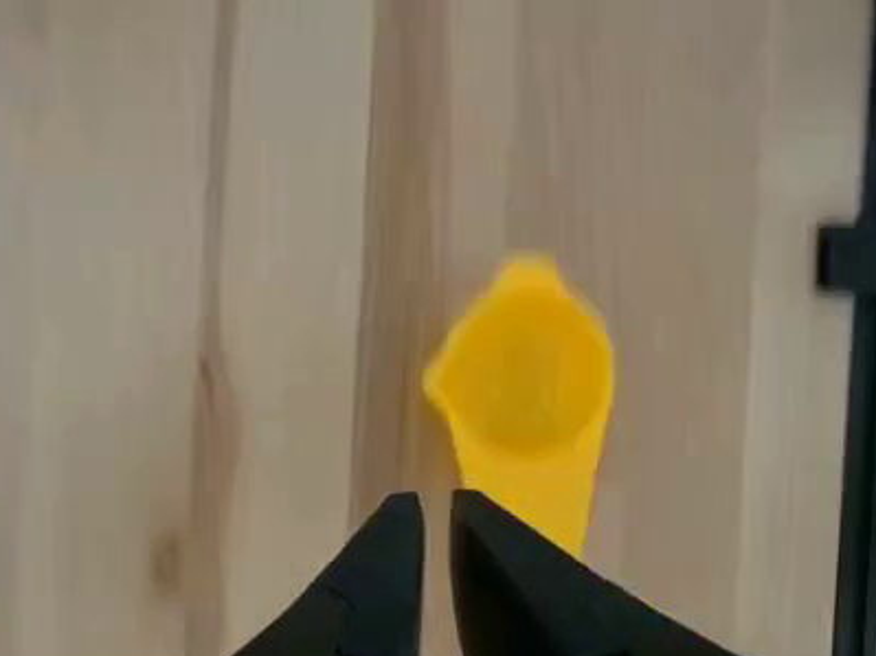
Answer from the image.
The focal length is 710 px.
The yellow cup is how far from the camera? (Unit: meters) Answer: 0.207 m
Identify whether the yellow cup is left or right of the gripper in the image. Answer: right
